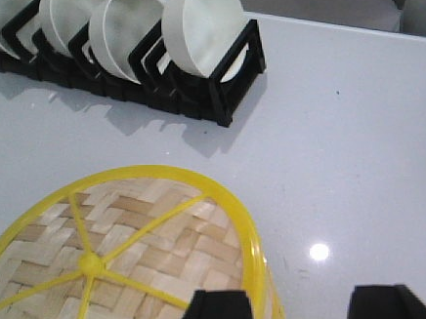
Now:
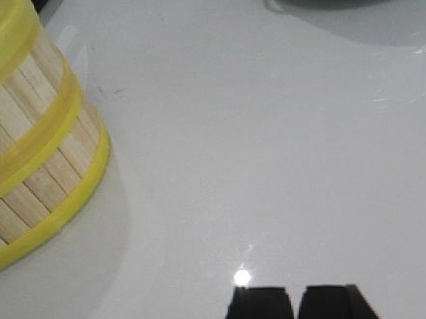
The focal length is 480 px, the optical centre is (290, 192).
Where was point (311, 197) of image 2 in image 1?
out of view
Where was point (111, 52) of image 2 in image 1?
[302, 205]
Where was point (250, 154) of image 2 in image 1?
out of view
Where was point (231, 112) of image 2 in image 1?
out of view
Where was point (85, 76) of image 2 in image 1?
[273, 233]
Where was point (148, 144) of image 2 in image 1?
out of view
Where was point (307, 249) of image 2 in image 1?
out of view
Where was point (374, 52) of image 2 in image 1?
out of view
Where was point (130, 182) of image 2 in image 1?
out of view
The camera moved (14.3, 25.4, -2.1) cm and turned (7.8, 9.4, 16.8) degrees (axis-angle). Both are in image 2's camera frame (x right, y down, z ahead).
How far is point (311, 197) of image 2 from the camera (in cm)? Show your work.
Same point in image 1: out of view, so can't triangulate
Estimated depth ≈ 35.2 cm
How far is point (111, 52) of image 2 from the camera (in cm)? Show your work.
Same point in image 1: (302, 205)
Lens distortion: small
With the camera's turn undone = (302, 205) rotated by (-7.8, -9.4, -16.8) degrees = (237, 278)
Shift in y = 278 − 52 = 226 px
Pixels from centre = 278 − 192 = 86 px
Depth = (focal length × move down − pixels from centre × move ahead) / shift = (480 × 25.4 − 86 × (-2.1)) / 226 = (12192 − (-180.6)) / 226 = 12372.6 / 226 = 54.7 cm
